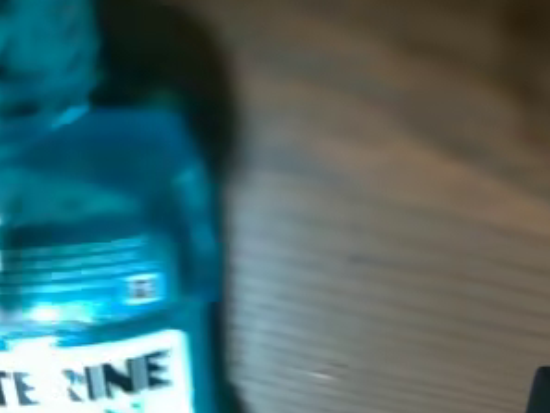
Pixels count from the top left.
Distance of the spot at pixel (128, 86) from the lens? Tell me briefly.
I'd say 13.0cm.

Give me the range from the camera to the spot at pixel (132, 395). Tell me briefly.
12.1cm or so.

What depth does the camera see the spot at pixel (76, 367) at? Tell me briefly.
11.4cm or so.

